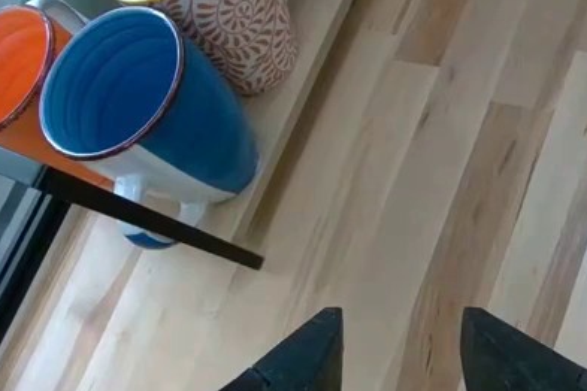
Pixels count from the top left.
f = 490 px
Question: Not the length, the width: how wide is the blue mug at (141, 108)? Reply in plain English.
Answer: Maybe 7.9 cm.

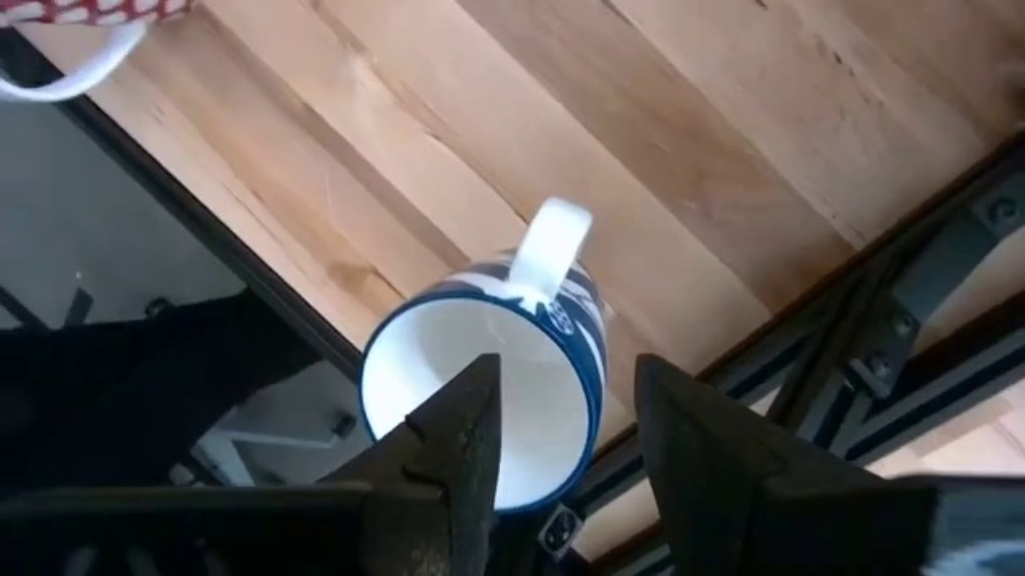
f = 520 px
Question: Not the length, the width: how wide is the handle at (556, 232)? Reply in plain English.
Answer: Maybe 1.7 cm.

